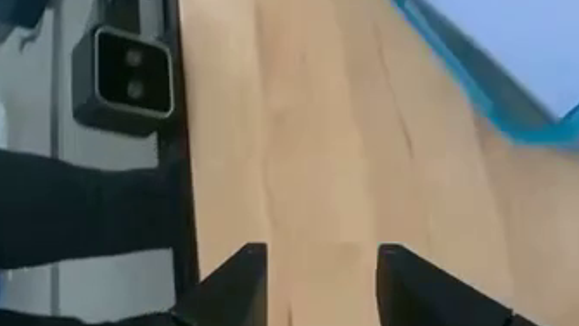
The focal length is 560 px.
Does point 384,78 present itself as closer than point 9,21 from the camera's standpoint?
Yes

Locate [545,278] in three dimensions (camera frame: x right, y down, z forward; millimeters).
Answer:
(76, 34, 167)

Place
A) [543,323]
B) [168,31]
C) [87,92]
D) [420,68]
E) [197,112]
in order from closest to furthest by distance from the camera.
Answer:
[543,323] < [420,68] < [87,92] < [197,112] < [168,31]

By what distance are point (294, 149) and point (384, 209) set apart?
5.3 cm

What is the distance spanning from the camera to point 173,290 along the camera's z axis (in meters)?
0.286

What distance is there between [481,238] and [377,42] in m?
0.086

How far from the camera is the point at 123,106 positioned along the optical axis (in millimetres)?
269

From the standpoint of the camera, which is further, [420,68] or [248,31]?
[248,31]

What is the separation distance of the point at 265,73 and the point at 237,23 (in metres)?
0.037

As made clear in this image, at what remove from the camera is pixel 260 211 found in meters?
0.251

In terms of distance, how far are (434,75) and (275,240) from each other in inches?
3.79

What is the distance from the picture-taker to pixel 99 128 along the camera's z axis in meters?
0.277

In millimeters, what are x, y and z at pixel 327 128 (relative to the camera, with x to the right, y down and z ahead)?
(15, -14, 232)

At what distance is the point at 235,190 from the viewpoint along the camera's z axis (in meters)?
0.264

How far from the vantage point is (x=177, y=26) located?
12.43 inches

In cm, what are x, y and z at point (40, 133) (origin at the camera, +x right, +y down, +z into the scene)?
(-103.1, -12.2, 228.7)

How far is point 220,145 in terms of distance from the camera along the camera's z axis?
277mm

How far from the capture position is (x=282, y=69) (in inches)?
10.04

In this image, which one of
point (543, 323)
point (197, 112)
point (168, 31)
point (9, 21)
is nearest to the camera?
point (543, 323)

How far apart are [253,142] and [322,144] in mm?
41

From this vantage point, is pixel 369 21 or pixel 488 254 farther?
pixel 369 21

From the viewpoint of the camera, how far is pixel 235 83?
0.903 ft
